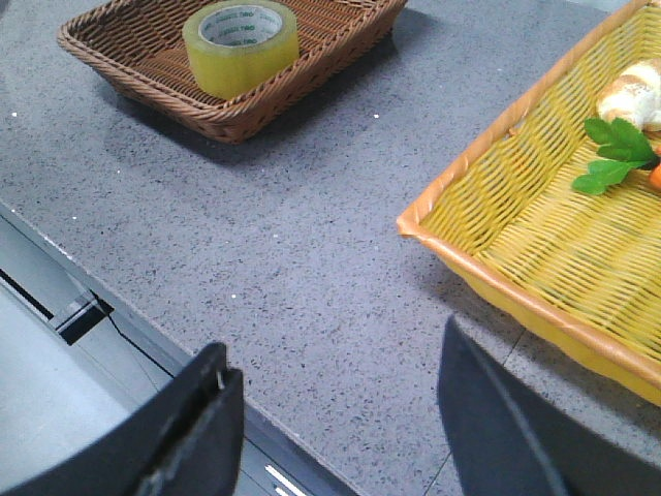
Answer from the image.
For the surface at 650,83 and the surface at 521,341, which is farther from the camera?
The surface at 650,83.
i need the depth for the surface at 622,293
349 millimeters.
From the camera, how far is the surface at 77,154?
479 millimeters.
Give the range difference of the surface at 507,123 relative to the surface at 405,224.
79 millimeters.
Is distance camera to the surface at 45,237 smaller than 570 millimeters? (Y/N)
Y.
What distance separates the surface at 405,224 from the surface at 507,123?
144 millimeters.
